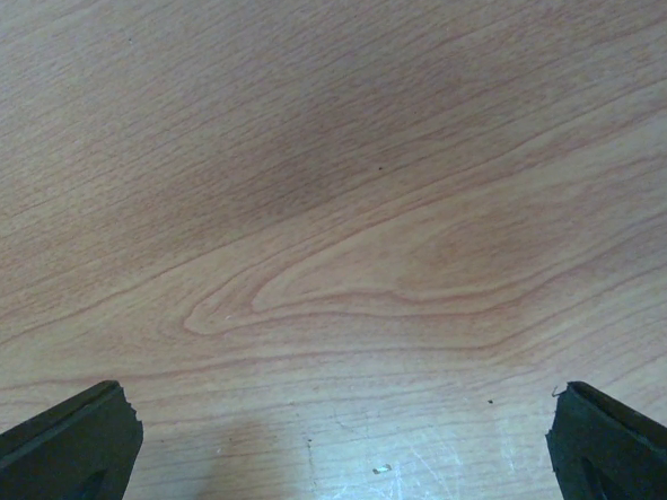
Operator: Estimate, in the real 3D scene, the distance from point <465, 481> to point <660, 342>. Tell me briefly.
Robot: Point <660, 342> lies at a distance from point <465, 481> of about 70 mm.
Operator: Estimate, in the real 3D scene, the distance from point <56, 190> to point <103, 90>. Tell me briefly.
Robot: Point <103, 90> lies at a distance from point <56, 190> of about 39 mm.
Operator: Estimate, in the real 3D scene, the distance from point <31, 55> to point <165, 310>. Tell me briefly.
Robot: Point <165, 310> lies at a distance from point <31, 55> of about 101 mm.
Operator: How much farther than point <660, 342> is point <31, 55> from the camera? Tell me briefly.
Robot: Relative to point <660, 342>, point <31, 55> is further back by 33 mm.
